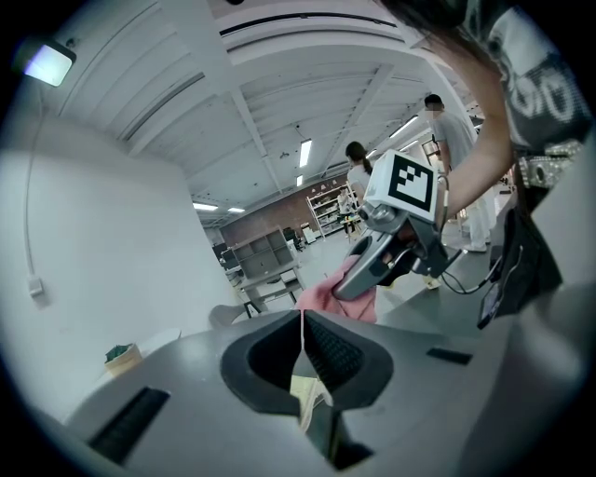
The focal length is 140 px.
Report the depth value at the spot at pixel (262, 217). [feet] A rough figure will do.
16
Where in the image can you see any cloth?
(321, 298)
